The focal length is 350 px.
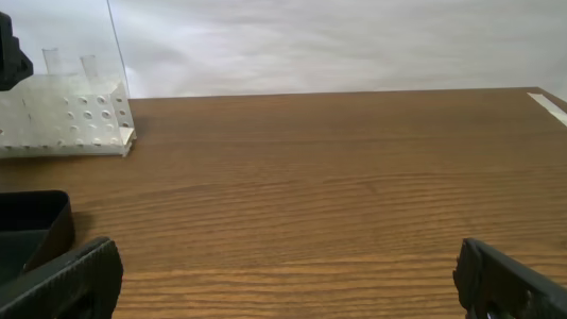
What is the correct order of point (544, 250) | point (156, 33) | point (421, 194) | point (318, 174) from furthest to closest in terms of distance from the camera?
point (156, 33) → point (318, 174) → point (421, 194) → point (544, 250)

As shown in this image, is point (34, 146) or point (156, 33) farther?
point (156, 33)

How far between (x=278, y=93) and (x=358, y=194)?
30.3cm

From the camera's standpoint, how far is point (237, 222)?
357mm

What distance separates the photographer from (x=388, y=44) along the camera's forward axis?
600 millimetres

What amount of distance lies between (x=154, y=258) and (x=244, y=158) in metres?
0.178

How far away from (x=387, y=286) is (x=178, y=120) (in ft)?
1.295

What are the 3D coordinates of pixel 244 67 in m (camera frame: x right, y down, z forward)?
(-0.068, -0.160, 0.603)

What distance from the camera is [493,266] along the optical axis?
7.8 centimetres

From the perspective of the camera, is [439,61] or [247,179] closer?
[247,179]

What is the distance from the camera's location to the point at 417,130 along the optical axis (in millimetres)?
525

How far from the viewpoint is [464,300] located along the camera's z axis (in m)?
0.089

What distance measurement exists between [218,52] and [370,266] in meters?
0.432

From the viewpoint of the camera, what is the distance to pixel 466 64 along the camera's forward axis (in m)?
0.633

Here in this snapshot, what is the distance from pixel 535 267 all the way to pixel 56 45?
701 millimetres

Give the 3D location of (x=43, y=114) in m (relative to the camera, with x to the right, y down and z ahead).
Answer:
(-0.291, -0.055, 0.420)

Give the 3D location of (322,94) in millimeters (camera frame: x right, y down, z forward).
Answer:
(71, -120, 636)

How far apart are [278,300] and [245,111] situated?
1.164ft

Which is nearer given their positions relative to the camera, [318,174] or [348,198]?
[348,198]

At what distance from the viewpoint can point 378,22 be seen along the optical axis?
577 mm

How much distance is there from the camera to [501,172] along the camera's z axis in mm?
433

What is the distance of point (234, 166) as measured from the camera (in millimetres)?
441

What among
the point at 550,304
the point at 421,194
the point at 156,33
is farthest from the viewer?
the point at 156,33
